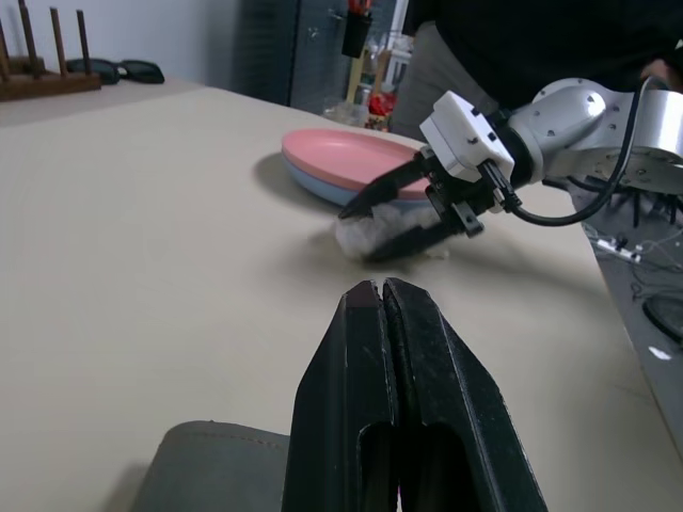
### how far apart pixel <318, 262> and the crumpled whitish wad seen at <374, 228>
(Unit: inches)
1.9

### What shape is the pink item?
Round and shallow, like a plate

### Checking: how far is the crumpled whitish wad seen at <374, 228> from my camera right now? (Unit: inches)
12.6

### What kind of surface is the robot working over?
A plain, light cream tabletop

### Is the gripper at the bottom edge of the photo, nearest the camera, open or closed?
The nearest gripper is closed, with its two black fingers together.

